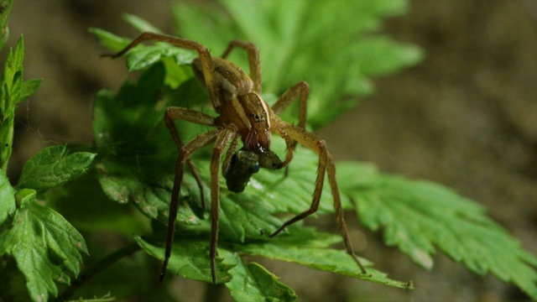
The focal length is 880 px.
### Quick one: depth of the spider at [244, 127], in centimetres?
9.1

